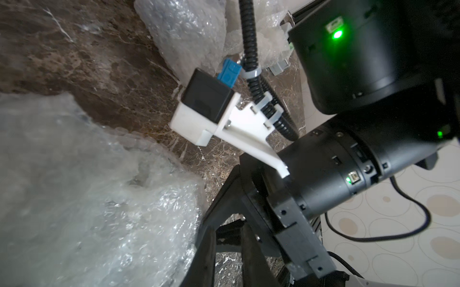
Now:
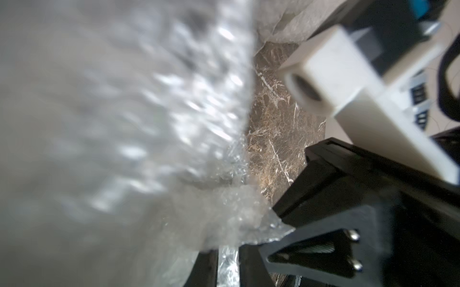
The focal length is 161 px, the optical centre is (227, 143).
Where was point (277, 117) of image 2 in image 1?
hidden
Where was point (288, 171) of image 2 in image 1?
hidden
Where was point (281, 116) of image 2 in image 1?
hidden
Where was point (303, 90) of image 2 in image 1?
moved
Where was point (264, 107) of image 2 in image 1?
hidden
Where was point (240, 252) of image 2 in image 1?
on the gripper
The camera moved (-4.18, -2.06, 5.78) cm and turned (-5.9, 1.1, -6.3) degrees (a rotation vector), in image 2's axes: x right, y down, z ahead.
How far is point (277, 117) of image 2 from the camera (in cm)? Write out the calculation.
In image 1: hidden, so can't triangulate
Depth ≈ 27.0 cm
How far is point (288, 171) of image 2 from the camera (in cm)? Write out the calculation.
In image 1: hidden, so can't triangulate
Depth ≈ 32.4 cm
